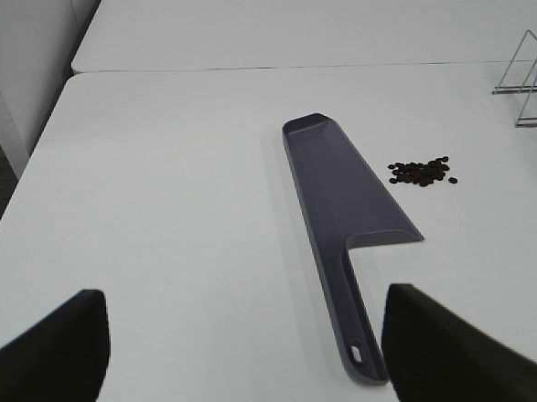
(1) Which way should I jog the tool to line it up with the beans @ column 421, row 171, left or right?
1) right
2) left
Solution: 1
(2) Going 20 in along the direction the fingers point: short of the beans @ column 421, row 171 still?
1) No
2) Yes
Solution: 1
